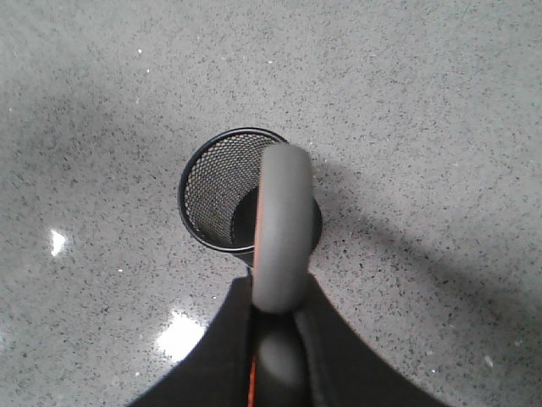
quick q: the scissors at pixel 282,234 farther from cam than the bucket at pixel 246,191? Answer yes or no. no
quick q: point 268,25 farther from cam than point 378,369? Answer yes or no. yes
quick q: point 473,74 farther from cam than point 256,52? Answer yes or no. no
the depth at point 470,70? Tell me briefly. Somewhere near 37.0 centimetres.
What's the depth to point 71,330? Tell me briefly. That's 37.6 centimetres.
How far is point 131,194 from me, looking through this camera? Tell me briefly. Maybe 41.2 centimetres.
How far is the scissors at pixel 282,234 to the bucket at pixel 246,191? Tell me briefly. approx 28.9 centimetres
